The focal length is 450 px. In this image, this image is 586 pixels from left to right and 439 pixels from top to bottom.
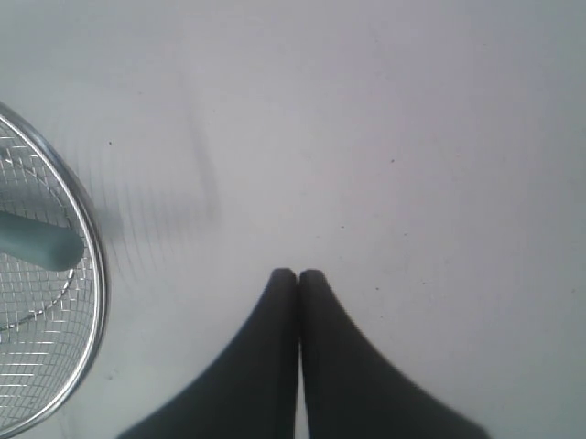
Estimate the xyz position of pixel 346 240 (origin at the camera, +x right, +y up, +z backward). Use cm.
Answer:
(3.1, -2.3, -25.9)

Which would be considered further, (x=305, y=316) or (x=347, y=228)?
(x=347, y=228)

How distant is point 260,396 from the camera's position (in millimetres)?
66

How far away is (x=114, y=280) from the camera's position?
27.7 cm

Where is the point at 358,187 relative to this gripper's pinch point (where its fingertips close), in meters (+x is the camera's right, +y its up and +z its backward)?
(0.036, 0.041, -0.133)

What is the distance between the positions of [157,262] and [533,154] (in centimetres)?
22.0

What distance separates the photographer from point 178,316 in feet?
0.907

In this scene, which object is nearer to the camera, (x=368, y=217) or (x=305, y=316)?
(x=305, y=316)

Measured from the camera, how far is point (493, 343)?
0.855 feet

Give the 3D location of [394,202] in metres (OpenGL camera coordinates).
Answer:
(0.057, -0.002, -0.253)

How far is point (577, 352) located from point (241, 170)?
0.709 ft

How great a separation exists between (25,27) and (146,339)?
0.638 feet

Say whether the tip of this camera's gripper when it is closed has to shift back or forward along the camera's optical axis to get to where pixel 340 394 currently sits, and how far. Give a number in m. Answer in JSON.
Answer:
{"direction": "back", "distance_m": 0.054}

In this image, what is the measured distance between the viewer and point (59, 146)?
266mm

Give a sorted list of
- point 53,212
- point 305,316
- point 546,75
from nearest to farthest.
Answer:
point 305,316 → point 546,75 → point 53,212

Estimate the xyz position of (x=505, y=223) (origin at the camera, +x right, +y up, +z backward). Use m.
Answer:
(0.117, -0.013, -0.249)

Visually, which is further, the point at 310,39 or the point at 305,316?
the point at 310,39

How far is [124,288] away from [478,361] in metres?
0.214

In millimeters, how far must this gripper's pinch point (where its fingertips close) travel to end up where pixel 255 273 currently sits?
149

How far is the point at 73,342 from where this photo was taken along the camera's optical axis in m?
0.285

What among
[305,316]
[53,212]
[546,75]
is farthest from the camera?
[53,212]

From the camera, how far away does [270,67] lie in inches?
9.73

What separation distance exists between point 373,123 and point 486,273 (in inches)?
4.15

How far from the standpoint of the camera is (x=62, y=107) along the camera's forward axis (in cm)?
26.1

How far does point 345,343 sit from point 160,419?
0.035 m

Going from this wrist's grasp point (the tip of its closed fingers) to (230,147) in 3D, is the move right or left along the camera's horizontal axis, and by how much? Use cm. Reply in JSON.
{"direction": "left", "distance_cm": 3.7}

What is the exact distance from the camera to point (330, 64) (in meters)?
0.244
